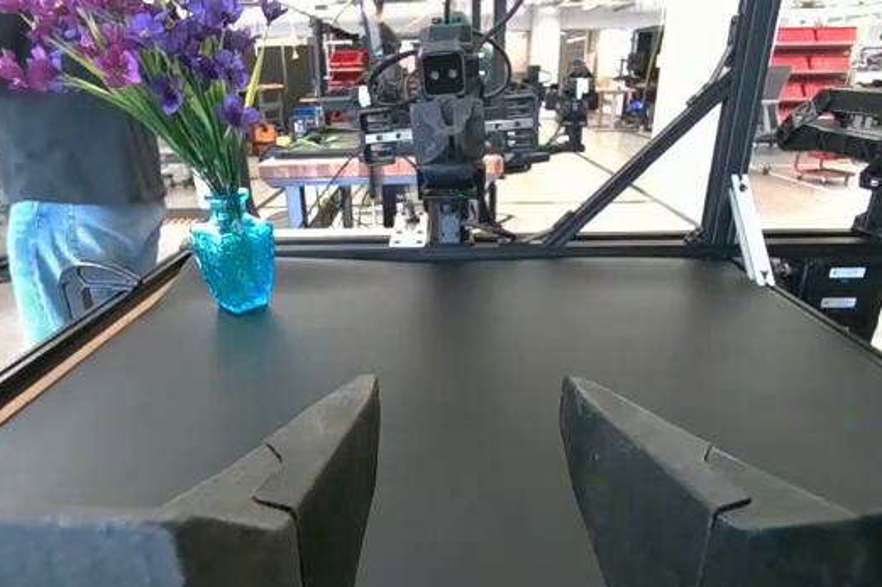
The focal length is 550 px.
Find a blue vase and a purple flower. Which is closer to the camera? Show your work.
Blue vase: pixel (232, 235), depth ~ 58.0 cm
Purple flower: pixel (115, 61), depth ~ 43.2 cm
Depths: 43.2 < 58.0
Answer: purple flower
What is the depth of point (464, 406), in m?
0.436
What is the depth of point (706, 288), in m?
0.660
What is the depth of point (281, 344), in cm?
54.7
